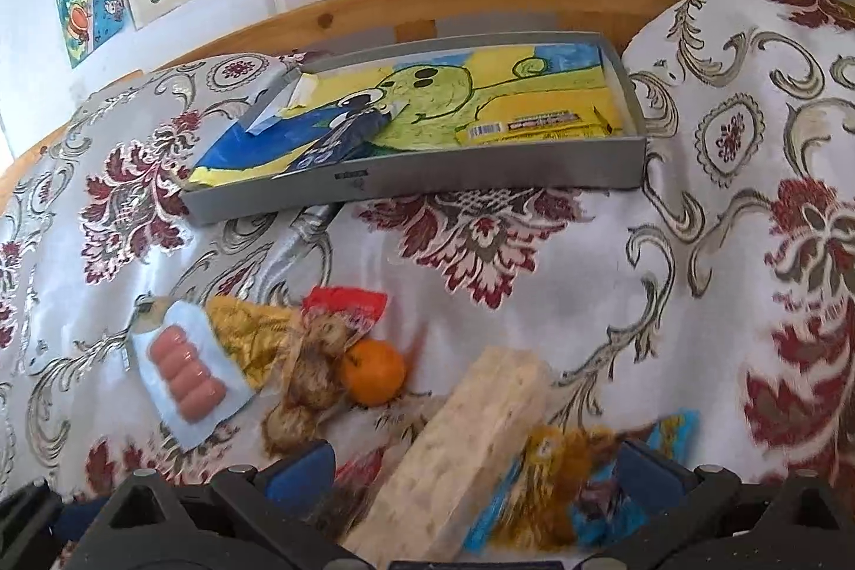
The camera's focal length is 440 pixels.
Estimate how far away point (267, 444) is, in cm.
21.8
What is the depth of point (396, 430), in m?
0.22
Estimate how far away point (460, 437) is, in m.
0.18
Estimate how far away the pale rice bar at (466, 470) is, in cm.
18.5
